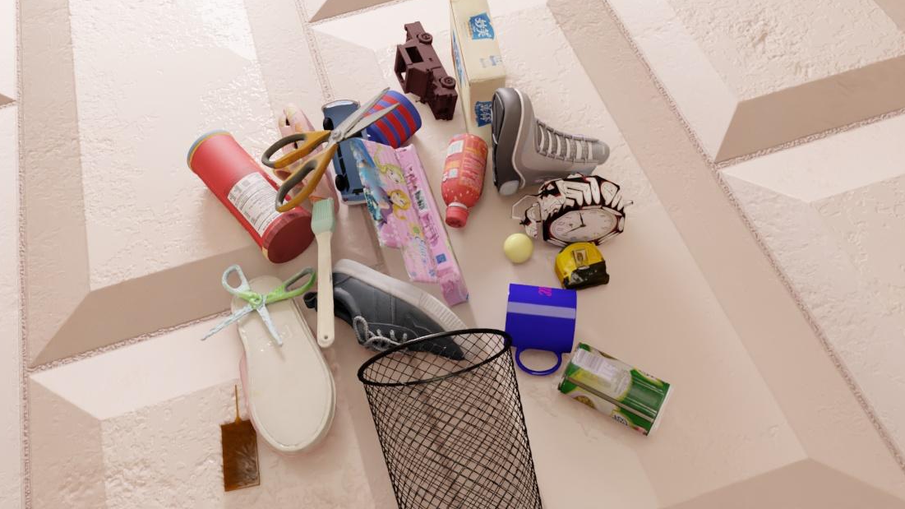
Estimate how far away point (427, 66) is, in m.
1.16
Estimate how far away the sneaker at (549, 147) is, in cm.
98.9
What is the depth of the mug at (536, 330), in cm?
95.0
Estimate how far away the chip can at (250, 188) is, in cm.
108.2
